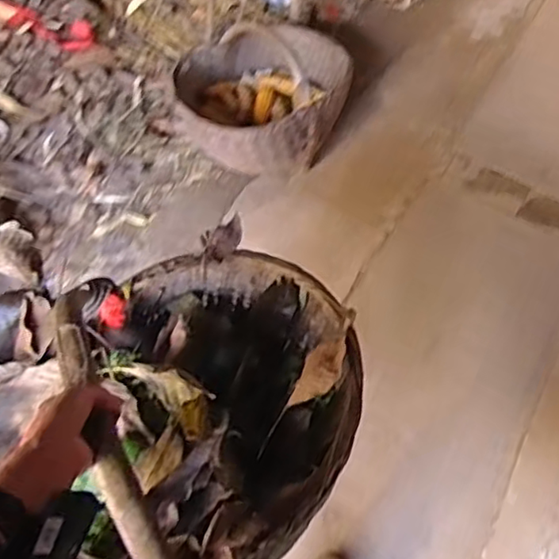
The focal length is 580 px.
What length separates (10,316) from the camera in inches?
30.73

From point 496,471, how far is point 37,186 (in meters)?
1.231

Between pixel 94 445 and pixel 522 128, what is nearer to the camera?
pixel 94 445

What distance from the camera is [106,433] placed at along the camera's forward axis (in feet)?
2.042

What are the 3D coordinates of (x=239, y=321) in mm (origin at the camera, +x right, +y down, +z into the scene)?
(-50, 51, 901)

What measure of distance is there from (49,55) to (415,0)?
1.108 metres

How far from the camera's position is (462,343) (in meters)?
1.295

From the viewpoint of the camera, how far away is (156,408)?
2.757 ft

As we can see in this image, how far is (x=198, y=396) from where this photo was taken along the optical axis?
79.0cm

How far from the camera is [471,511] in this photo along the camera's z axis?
117.9 cm

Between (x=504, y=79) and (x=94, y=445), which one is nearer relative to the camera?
(x=94, y=445)

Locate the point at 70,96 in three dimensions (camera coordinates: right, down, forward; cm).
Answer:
(-53.0, -48.3, 153.5)

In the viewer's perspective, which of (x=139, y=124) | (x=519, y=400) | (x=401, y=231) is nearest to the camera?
(x=519, y=400)

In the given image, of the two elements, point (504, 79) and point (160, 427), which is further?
point (504, 79)

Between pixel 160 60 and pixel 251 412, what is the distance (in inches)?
44.51

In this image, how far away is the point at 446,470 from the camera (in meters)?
1.211

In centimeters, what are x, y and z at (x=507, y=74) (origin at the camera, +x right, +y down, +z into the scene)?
(66.4, -59.0, 153.8)

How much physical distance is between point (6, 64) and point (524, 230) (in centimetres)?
136.9

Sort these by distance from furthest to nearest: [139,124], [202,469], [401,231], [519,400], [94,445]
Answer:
[139,124], [401,231], [519,400], [202,469], [94,445]

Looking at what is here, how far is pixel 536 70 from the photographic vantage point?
152.6 cm

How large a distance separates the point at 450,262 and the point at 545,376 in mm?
321

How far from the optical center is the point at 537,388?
123.4 cm

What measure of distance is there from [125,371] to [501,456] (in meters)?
0.769
